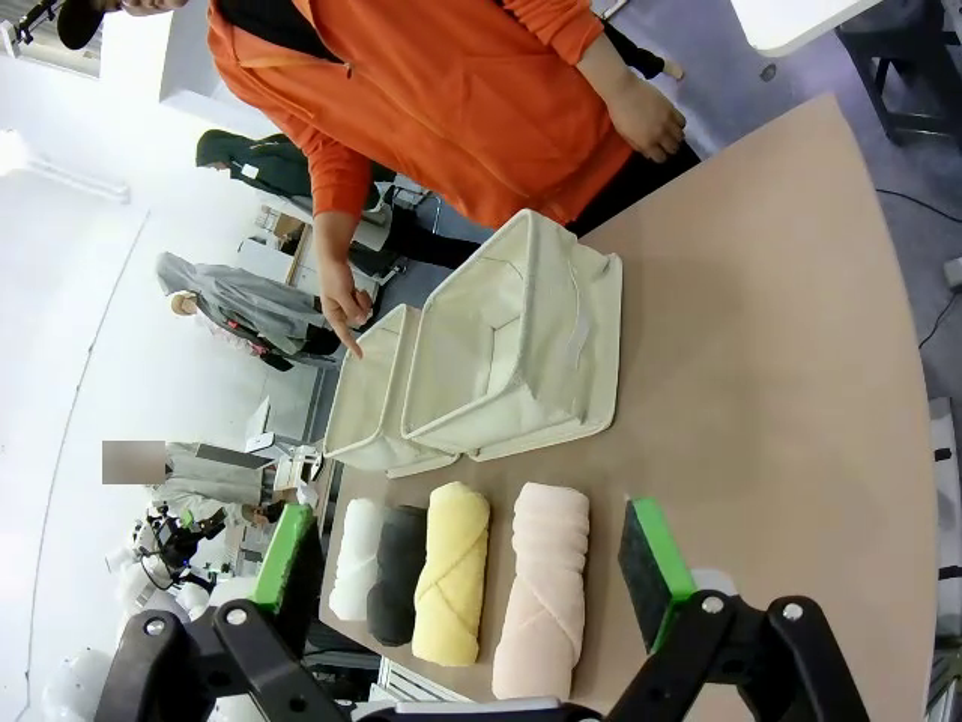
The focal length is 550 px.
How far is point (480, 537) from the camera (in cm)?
64.3
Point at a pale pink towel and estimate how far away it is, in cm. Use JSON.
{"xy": [538, 647], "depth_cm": 44.9}
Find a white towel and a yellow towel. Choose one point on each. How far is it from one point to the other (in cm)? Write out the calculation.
White towel: at (363, 518), depth: about 90.0 cm
Yellow towel: at (448, 594), depth: about 60.8 cm
Gap across the image: about 16.5 cm
Depth gap = 90.0 - 60.8 = 29.2 cm
Straight-line distance = sqrt(gap across the image^2 + depth gap^2) = sqrt(16.5^2 + 29.2^2) = 33.5 cm
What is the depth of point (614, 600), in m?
0.465
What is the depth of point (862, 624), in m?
0.269
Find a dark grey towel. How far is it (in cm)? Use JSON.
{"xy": [402, 548], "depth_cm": 74.3}
